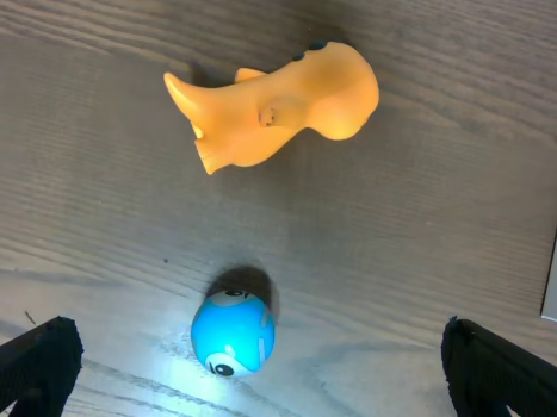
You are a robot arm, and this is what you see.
Prompt: Suppose the blue ball located at <234, 323> was accidentally set down in the yellow toy located at <319, 95>'s spot. To return it, should it go right or left in this view?
Response: left

Prompt: If the arms must not cross, with one working from the image's left and the other from its right, which object goes to the right arm, the blue ball located at <234, 323> or the yellow toy located at <319, 95>?
Response: the yellow toy

Prompt: If you read the image row by row starting at the top edge, which of the blue ball located at <234, 323> or the yellow toy located at <319, 95> comes up first?
Response: the yellow toy

Prompt: Scanning the photo bottom row first and moving up, which gets encountered later, the yellow toy located at <319, 95> or the blue ball located at <234, 323>?
Response: the yellow toy

